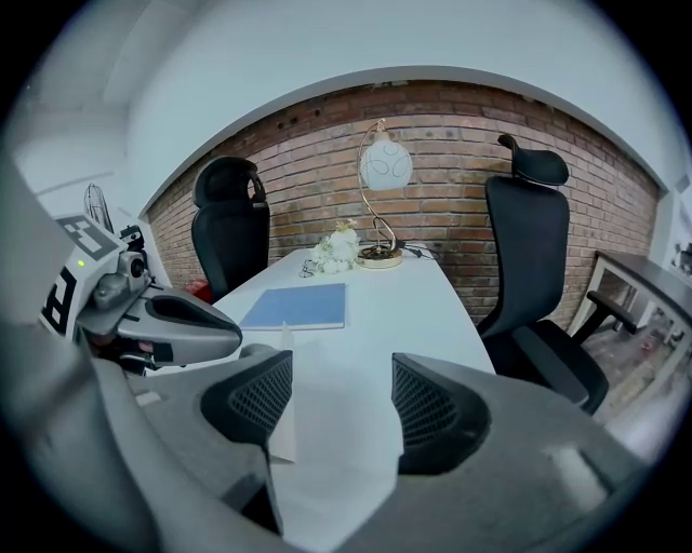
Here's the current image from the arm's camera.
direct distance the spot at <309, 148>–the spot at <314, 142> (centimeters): 3
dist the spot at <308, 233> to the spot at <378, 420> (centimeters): 79
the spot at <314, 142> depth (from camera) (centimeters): 60
